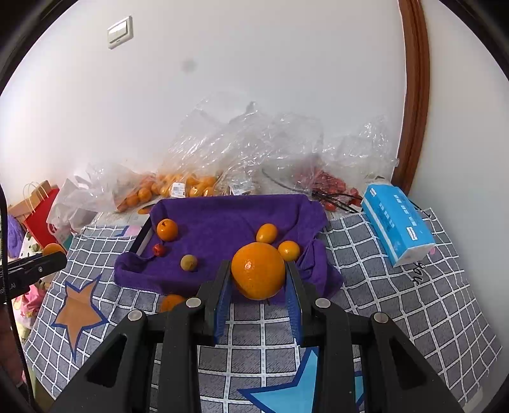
1. Would a hand coming straight in from the right edge of the frame pass the smaller orange seen at column 170, row 300's horizontal position before reaching the small orange seen at column 257, row 264's?
No.
2. To make the blue tissue pack seen at column 407, row 240's bounding box enclose the smaller orange seen at column 170, row 300 as well, do you extend it on the left or right side?
Left.
3. In a left-right mirrored copy of the photo, which side of the small orange seen at column 257, row 264 is the blue tissue pack seen at column 407, row 240 on, left or right?
Left.
